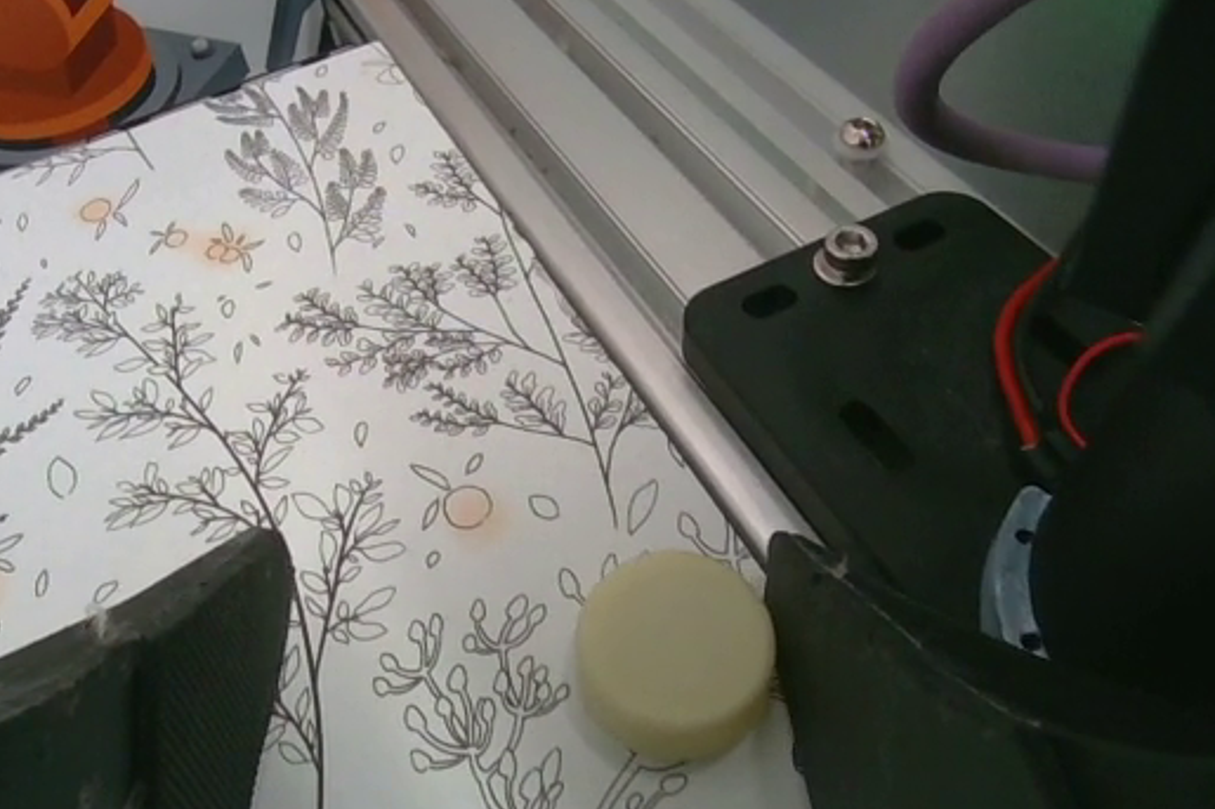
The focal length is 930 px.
**How far away from the viewer does the pale yellow cap at (675,654) sit?**
I'd estimate 13.6 centimeters.

**Quick check: width of the pale yellow cap at (675,654)?**
roughly 2.9 centimeters

**How far from the camera would you say the aluminium rail at (548,79) is?**
Around 24.3 centimeters.

